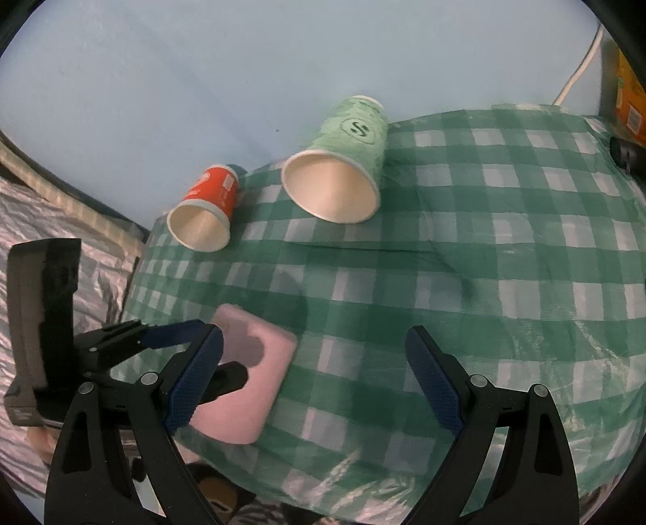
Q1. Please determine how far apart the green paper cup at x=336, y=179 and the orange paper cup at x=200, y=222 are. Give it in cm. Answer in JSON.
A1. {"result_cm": 21}

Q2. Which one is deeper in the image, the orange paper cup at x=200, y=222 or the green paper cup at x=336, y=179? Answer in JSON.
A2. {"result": "orange paper cup"}

